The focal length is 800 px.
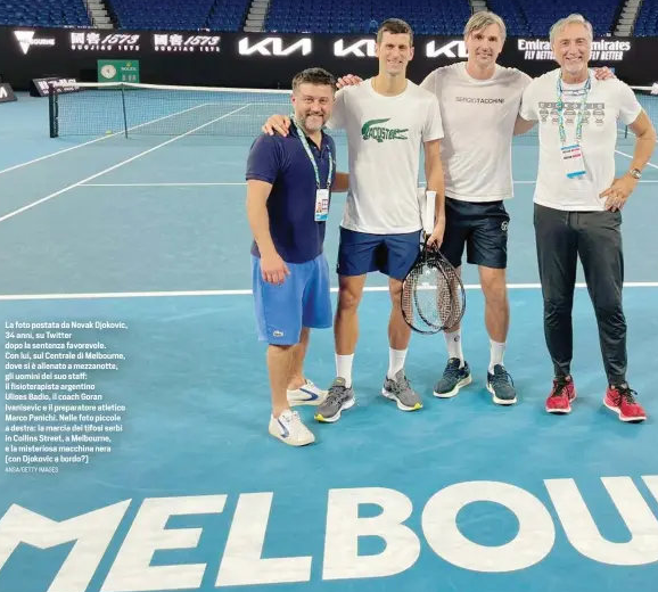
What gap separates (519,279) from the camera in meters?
6.90

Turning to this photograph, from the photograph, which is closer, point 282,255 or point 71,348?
point 282,255

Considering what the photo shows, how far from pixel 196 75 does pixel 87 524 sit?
88.2ft

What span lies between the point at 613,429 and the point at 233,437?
6.64 ft

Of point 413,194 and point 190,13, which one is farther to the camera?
point 190,13

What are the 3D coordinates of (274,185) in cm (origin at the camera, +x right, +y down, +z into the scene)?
(-28, -56, 408)

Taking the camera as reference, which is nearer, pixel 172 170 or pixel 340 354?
pixel 340 354

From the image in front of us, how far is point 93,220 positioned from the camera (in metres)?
9.00

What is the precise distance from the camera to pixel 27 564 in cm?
320

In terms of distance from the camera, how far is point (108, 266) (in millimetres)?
7226

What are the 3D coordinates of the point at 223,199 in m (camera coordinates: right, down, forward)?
(-1.34, -1.22, 10.20)

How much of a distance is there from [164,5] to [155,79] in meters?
6.12

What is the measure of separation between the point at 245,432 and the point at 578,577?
1906 millimetres

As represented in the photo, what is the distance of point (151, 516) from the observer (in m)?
3.51

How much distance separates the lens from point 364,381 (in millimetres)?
5004

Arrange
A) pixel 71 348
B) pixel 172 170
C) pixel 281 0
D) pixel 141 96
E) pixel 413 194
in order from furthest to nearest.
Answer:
pixel 281 0
pixel 141 96
pixel 172 170
pixel 71 348
pixel 413 194

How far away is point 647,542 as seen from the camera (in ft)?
10.8

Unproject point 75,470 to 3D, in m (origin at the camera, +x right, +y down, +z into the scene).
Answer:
(-1.24, 0.85, 3.93)

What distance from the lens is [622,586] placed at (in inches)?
120

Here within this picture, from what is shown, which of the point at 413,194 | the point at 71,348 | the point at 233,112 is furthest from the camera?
the point at 233,112

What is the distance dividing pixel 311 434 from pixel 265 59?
25.6 m

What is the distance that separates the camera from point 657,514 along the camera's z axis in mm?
3498

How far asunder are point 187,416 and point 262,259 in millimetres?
1080
